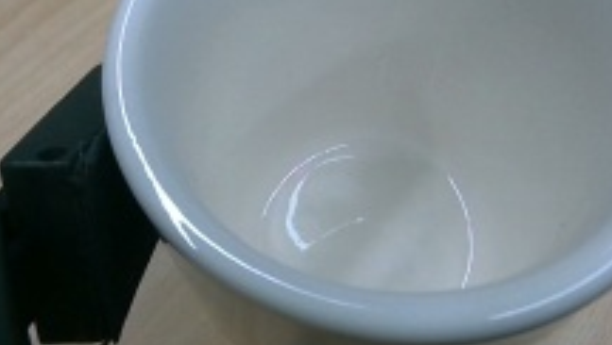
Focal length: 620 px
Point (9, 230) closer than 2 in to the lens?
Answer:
nope
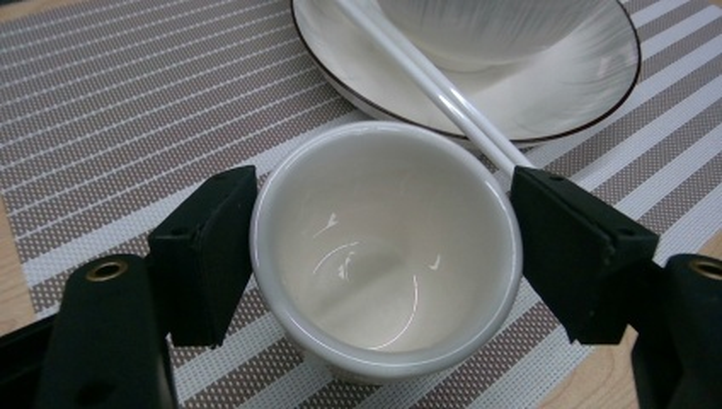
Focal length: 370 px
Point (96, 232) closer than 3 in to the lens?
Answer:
nope
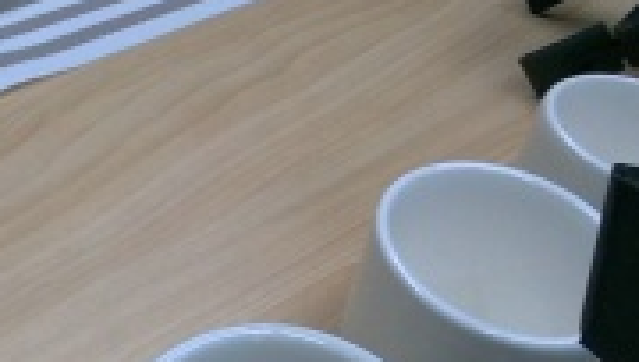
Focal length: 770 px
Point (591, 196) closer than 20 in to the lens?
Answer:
yep
